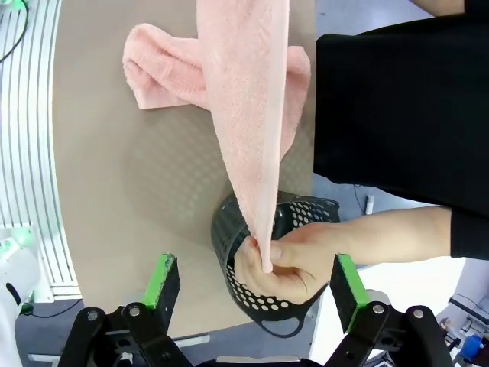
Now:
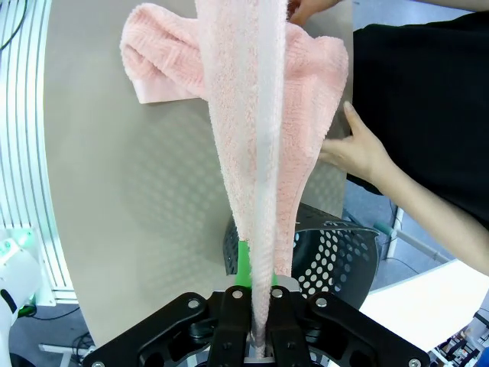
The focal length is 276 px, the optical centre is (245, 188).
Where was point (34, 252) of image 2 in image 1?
[33, 250]
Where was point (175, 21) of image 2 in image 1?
[169, 39]
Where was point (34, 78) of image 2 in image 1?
[35, 86]
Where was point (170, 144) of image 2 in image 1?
[164, 143]
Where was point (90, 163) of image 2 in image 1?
[95, 161]
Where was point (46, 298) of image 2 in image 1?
[44, 295]
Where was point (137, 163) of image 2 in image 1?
[137, 160]
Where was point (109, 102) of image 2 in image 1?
[112, 108]
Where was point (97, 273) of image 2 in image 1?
[99, 261]
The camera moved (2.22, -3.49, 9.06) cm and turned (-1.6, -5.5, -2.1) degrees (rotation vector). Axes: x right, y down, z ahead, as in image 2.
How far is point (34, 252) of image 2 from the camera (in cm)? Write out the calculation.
Match in image 1: (33, 250)
Lens distortion: too large to triangulate
Estimated depth ≈ 55.9 cm
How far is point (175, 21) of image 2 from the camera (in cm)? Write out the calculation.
Match in image 1: (169, 39)
Lens distortion: too large to triangulate
Estimated depth ≈ 38.5 cm
